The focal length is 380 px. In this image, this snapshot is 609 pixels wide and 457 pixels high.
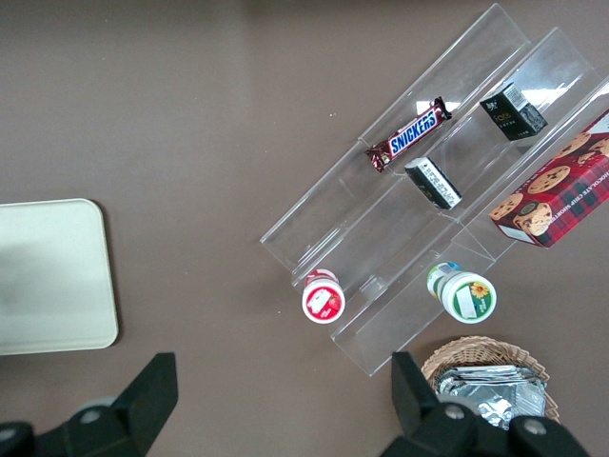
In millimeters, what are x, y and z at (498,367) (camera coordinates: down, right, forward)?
(217, 287, 582)

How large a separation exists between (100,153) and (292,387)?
1.656 feet

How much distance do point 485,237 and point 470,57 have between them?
0.932 feet

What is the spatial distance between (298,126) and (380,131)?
0.430ft

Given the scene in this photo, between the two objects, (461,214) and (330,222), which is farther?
(330,222)

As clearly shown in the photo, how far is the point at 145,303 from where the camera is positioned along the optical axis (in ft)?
2.108

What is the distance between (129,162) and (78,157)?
0.083 meters

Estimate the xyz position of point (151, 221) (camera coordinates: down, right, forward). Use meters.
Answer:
(-0.007, -0.263, 0.628)

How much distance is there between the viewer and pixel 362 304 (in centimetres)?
58.8

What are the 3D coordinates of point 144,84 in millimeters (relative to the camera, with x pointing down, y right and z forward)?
(-225, -264, 604)

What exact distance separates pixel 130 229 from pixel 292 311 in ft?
0.991

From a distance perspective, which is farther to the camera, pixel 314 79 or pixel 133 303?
pixel 133 303

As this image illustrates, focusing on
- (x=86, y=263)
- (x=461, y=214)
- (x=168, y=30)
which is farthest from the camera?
(x=86, y=263)

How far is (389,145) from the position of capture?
20.59 inches

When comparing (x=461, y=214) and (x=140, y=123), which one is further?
(x=140, y=123)

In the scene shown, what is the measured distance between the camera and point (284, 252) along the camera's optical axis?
62.8 centimetres

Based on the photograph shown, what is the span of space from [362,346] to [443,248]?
0.197 meters

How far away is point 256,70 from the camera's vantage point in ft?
1.962

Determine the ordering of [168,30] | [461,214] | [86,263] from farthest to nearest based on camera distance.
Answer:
[86,263] > [168,30] > [461,214]

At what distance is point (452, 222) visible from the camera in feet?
1.734

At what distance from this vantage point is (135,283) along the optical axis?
63.9cm

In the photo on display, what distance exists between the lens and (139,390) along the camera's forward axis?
11.3 cm

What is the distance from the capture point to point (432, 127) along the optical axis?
1.717ft
